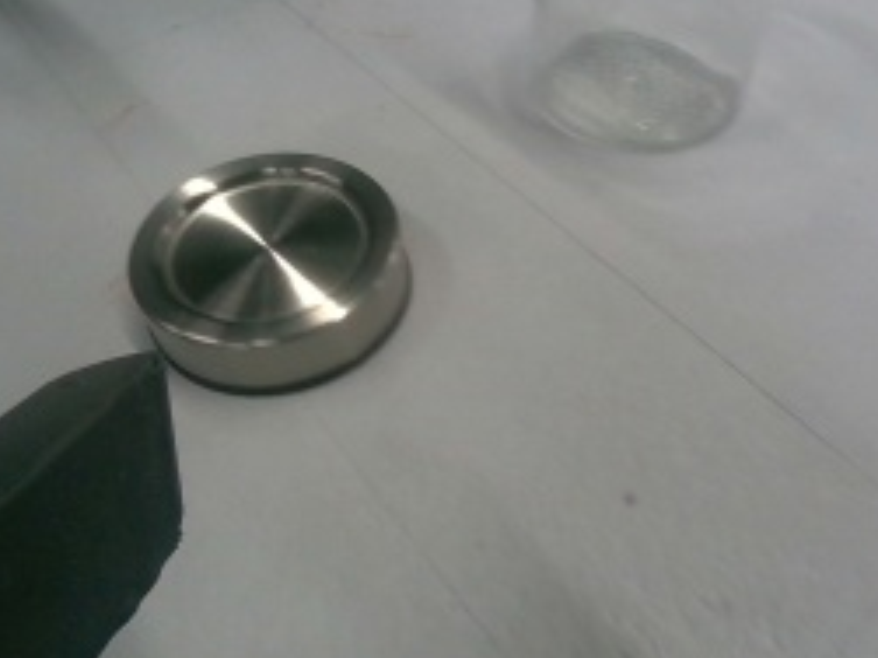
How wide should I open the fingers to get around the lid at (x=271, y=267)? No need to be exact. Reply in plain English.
The real width of the lid at (x=271, y=267) is roughly 68 mm.
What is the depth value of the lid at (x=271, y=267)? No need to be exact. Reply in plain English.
Seen from the camera, the lid at (x=271, y=267) lies at a depth of 197 mm.
